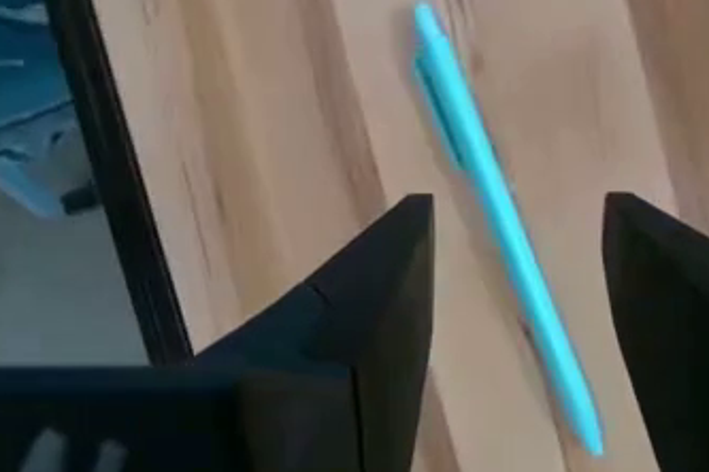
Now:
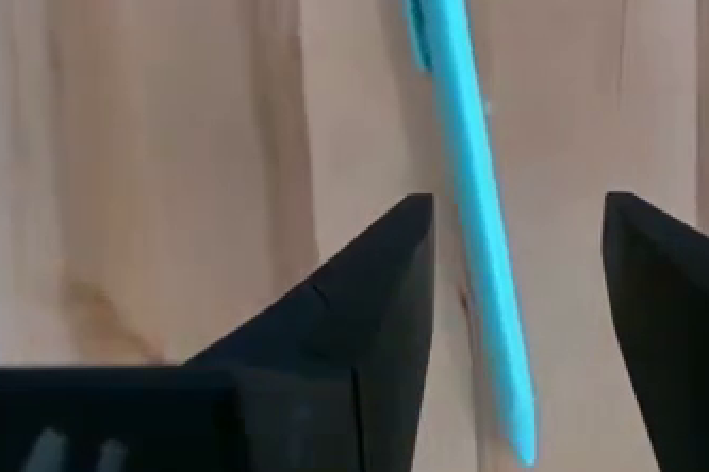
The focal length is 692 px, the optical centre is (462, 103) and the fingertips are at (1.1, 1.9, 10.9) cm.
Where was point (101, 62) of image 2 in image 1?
[249, 202]
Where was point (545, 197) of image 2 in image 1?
[571, 249]
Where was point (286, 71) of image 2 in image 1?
[370, 187]
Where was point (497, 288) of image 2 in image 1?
[542, 315]
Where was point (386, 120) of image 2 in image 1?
[442, 208]
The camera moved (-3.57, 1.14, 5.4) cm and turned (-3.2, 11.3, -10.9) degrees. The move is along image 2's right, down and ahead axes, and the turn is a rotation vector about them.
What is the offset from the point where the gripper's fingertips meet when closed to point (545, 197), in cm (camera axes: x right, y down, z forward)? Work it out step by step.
Match in image 1: (571, 249)
Lens distortion: small
Corrected for the turn = (571, 249) rotated by (3.2, -11.3, 10.9) degrees = (409, 213)
Disparity in x = 409 - 545 = -136 px
Pixels from centre = 409 - 462 = -53 px
Depth = (focal length * move right - pixels from centre * move ahead) / disparity = (692 * (-3.57) - (-53) * 5.4) / (-136) = (-2470.44 - (-286.2)) / (-136) = -2184.24 / (-136) = 16.1 cm
Right of the camera = (x - centre x) * depth / focal length = (545 - 462) * 16.1 / 692 = 1.9 cm
Down from the camera = (y - centre y) * depth / focal length = (197 - 103) * 16.1 / 692 = 2.2 cm
Offset = (right, down, depth) - fingertips = (1.9, 2.2, 16.1) - (1.1, 1.9, 10.9) = (0.8, 0.3, 5.2) cm
Between the fingers? no
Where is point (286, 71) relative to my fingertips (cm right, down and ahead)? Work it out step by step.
Match in image 1: (370, 187)
Lens distortion: small
Corrected for the turn = (370, 187) rotated by (3.2, -11.3, 10.9) degrees = (216, 118)
Disparity in x = 216 - 286 = -70 px
Pixels from centre = 216 - 462 = -246 px
Depth = (focal length * move right - pixels from centre * move ahead) / disparity = (692 * (-3.57) - (-246) * 5.4) / (-70) = (-2470.44 - (-1328.4)) / (-70) = -1142.04 / (-70) = 16.3 cm
Right of the camera = (x - centre x) * depth / focal length = (286 - 462) * 16.3 / 692 = -4.1 cm
Down from the camera = (y - centre y) * depth / focal length = (71 - 103) * 16.3 / 692 = -0.8 cm
Offset = (right, down, depth) - fingertips = (-4.1, -0.8, 16.3) - (1.1, 1.9, 10.9) = (-5.2, -2.7, 5.4) cm
Between the fingers? no
